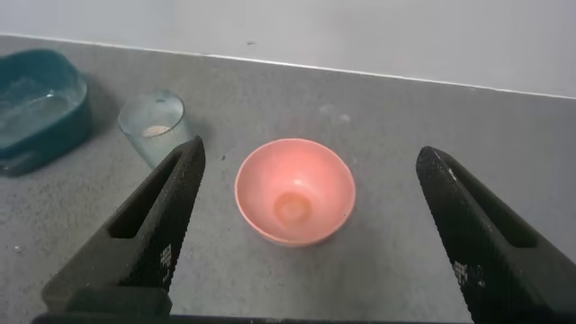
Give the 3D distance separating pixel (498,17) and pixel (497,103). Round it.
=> The actual distance between pixel (498,17) and pixel (497,103) is close to 6 inches.
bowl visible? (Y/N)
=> Y.
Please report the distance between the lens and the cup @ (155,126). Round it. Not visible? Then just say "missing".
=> Seen from the camera, the cup @ (155,126) lies at a depth of 17 inches.
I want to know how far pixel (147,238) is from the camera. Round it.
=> Measured from the camera, pixel (147,238) is 3 inches away.
